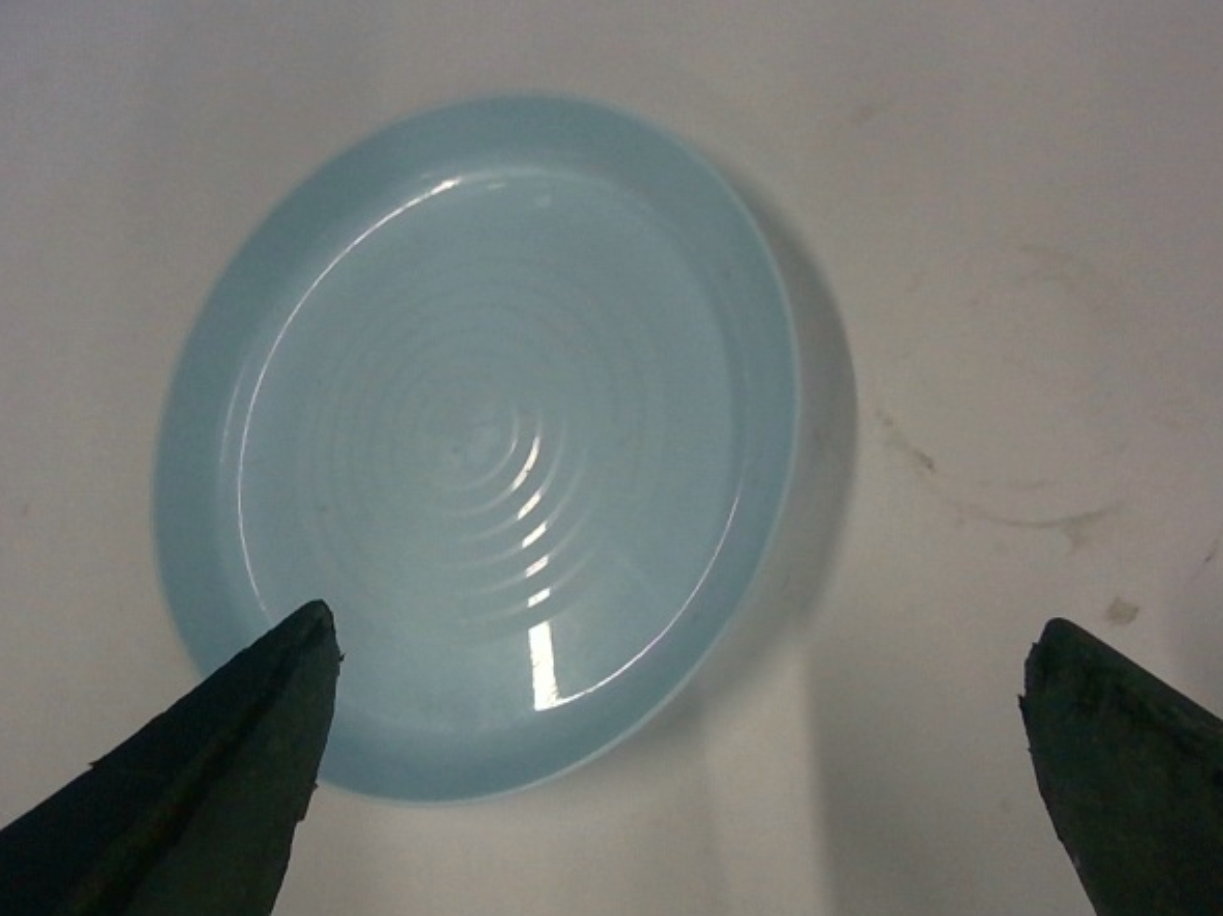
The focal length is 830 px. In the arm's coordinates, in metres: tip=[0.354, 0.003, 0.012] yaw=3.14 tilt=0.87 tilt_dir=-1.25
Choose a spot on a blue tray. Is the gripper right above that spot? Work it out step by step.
Blue tray: pixel (486, 430)
Spot straight below the gripper: (790, 662)
Error right in the picture ~ -0.077 m
Error up in the picture ~ 0.059 m
Picture right, in the arm's axes = (cos(yaw), sin(yaw)) = (cos(3.14), sin(3.14)) = (-1.000, 0.002)
Picture up, in the arm's axes = (-sin(yaw), cos(yaw)) = (-0.002, -1.000)
Move = error right * picture right + error up * picture up = -0.077 * (-1.000, 0.002) + 0.059 * (-0.002, -1.000) = (0.077, -0.059) m
Goal = tip + move = (0.354, 0.003) + (0.077, -0.059) = (0.431, -0.056) m
Length of the move = sqrt(0.077**2 + (-0.059)**2) = 0.097 m
Lined up (within 0.02 m)? 0.097 >= 0.02, so no
